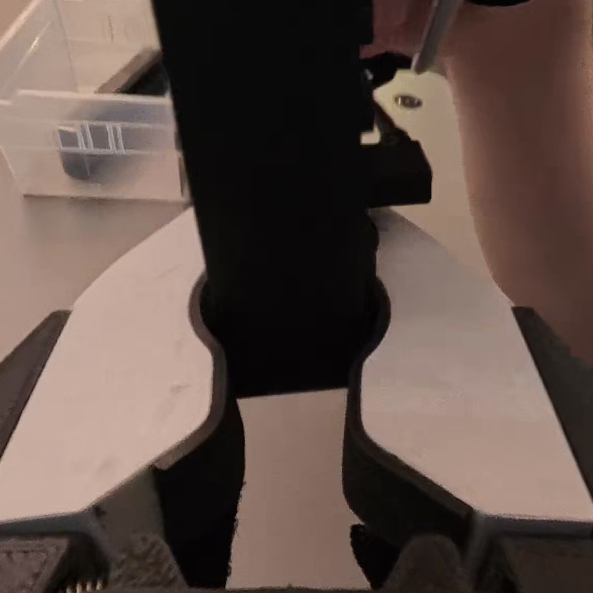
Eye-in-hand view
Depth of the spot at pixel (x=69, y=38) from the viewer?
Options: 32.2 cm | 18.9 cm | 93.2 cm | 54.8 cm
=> 54.8 cm
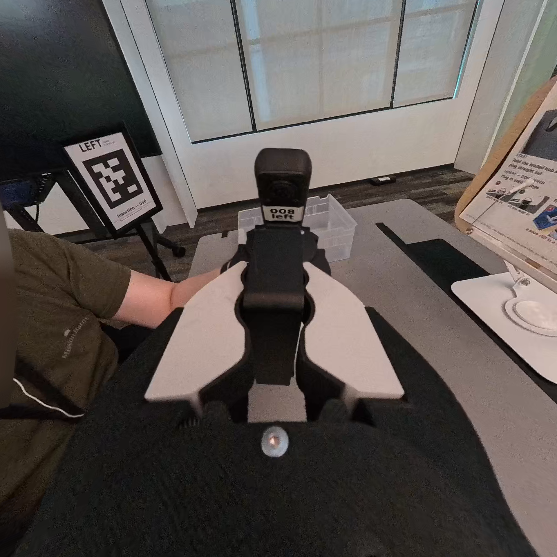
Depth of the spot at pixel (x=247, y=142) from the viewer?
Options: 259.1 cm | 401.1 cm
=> 259.1 cm
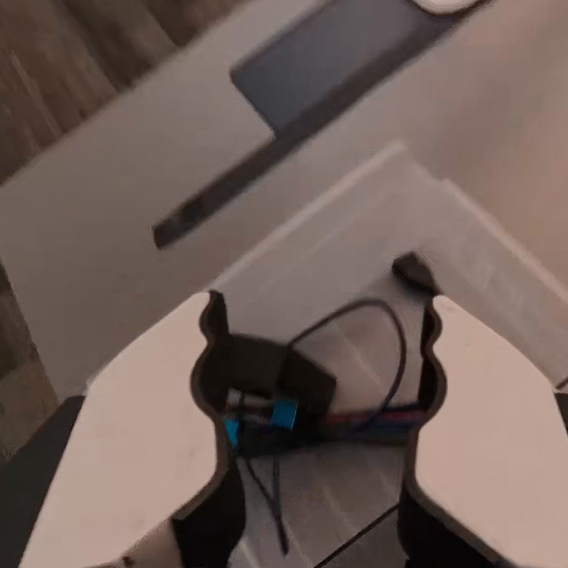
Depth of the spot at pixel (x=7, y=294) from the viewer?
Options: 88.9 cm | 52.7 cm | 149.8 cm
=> 149.8 cm
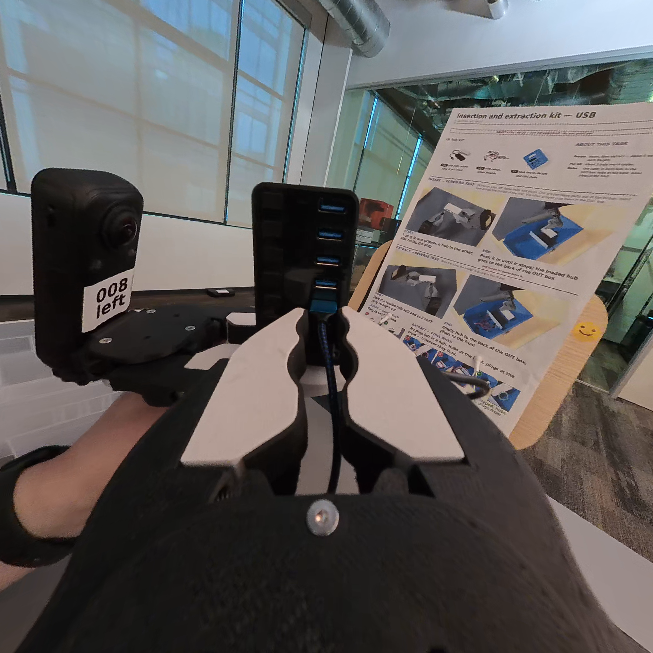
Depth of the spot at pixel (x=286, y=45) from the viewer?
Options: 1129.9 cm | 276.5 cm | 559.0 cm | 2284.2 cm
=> 276.5 cm
